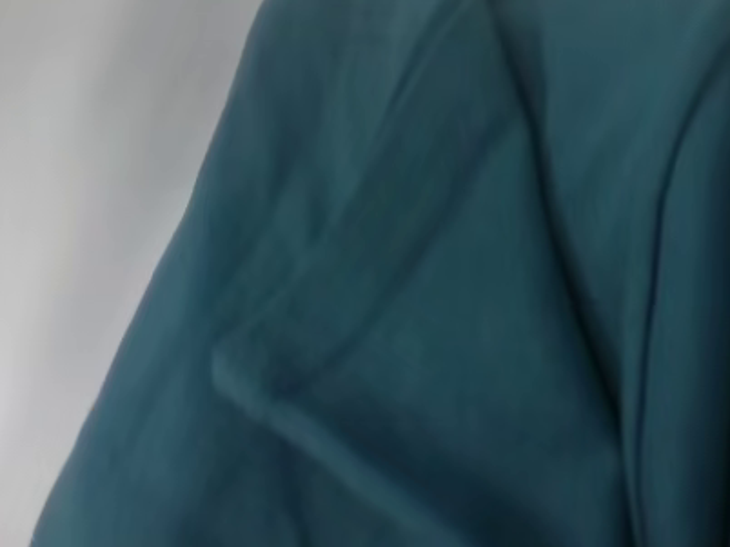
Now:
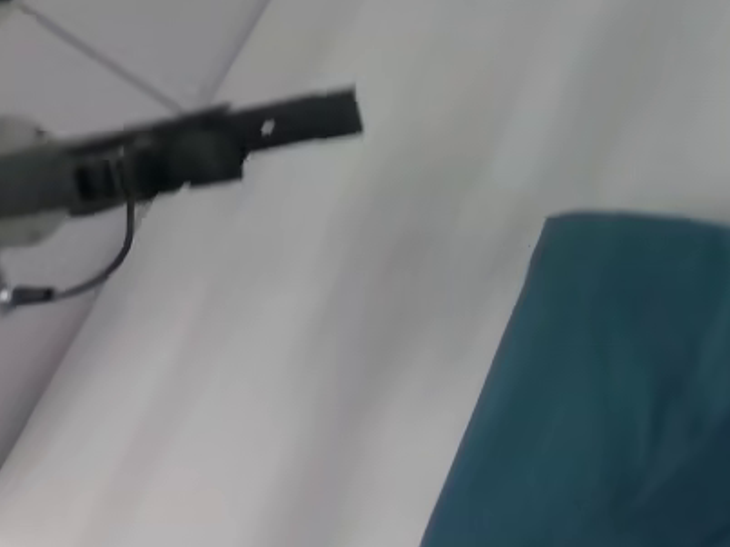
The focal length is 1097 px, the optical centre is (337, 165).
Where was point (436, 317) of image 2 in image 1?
[230, 71]
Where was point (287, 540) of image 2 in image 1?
[57, 341]
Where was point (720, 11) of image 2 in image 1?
out of view
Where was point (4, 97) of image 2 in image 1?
out of view
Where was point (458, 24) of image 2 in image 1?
out of view
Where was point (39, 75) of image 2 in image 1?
out of view
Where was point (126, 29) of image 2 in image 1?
out of view
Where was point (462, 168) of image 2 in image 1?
out of view
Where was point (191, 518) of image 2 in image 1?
out of view
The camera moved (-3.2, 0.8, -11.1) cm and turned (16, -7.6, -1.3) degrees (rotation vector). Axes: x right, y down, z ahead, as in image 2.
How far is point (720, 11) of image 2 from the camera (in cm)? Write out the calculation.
Match in image 1: out of view, so can't triangulate
Estimated depth ≈ 45.6 cm
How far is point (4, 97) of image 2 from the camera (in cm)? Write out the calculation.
Match in image 1: out of view, so can't triangulate
Estimated depth ≈ 93.1 cm
